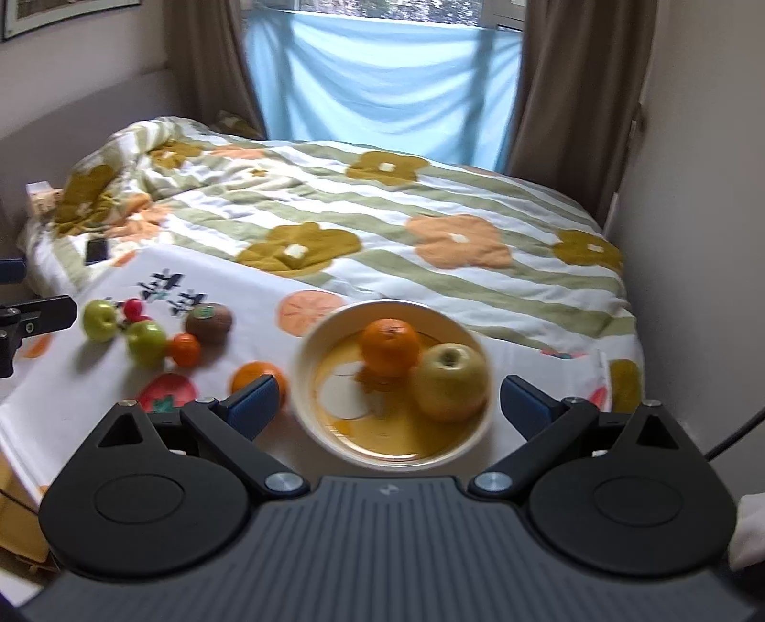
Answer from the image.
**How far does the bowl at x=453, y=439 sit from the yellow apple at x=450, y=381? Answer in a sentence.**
The estimated distance from the bowl at x=453, y=439 to the yellow apple at x=450, y=381 is 6.0 centimeters.

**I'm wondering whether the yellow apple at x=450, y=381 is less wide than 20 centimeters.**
Yes

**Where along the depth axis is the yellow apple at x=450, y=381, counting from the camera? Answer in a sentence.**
From where the picture was taken, the yellow apple at x=450, y=381 is about 29.3 centimeters away.

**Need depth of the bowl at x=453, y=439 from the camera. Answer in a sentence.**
Measured from the camera, the bowl at x=453, y=439 is 30.2 centimeters away.

